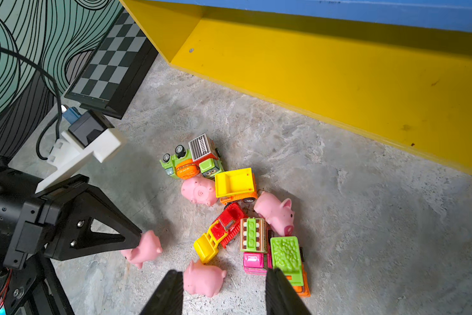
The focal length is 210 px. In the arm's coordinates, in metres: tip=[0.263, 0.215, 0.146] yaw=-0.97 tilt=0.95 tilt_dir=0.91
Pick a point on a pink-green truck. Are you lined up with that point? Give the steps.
Pink-green truck: at (254, 243)
Where the gripper would land, going straight down: (275, 270)
Offset right in the image ≈ -0.013 m
Offset up in the image ≈ 0.022 m
Image right, in the arm's axes = (cos(yaw), sin(yaw)) = (cos(-0.97), sin(-0.97)) = (0.565, -0.825)
Image up, in the arm's axes = (-sin(yaw), cos(yaw)) = (0.825, 0.565)
Move = offset right · image right + offset up · image up = -0.013 · (0.565, -0.825) + 0.022 · (0.825, 0.565) = (0.011, 0.023) m
New position = tip + move = (0.263, 0.215) + (0.011, 0.023) = (0.274, 0.238) m
Distance to move = √(0.011² + 0.023²) = 0.025 m
Lined up (within 0.02 m)? 0.025 ≥ 0.02, so no
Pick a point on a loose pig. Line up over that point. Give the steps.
Loose pig: at (202, 279)
Where the gripper would land, going straight down: (275, 270)
Offset right in the image ≈ -0.068 m
Offset up in the image ≈ -0.009 m
Image right, in the arm's axes = (cos(yaw), sin(yaw)) = (cos(-0.97), sin(-0.97)) = (0.565, -0.825)
Image up, in the arm's axes = (-sin(yaw), cos(yaw)) = (0.825, 0.565)
Move = offset right · image right + offset up · image up = -0.068 · (0.565, -0.825) + (-0.009) · (0.825, 0.565) = (-0.046, 0.051) m
New position = tip + move = (0.263, 0.215) + (-0.046, 0.051) = (0.217, 0.266) m
Distance to move = √((-0.046)² + 0.051²) = 0.069 m
Lined up before the move (within 0.02 m)? 0.069 ≥ 0.02, so no
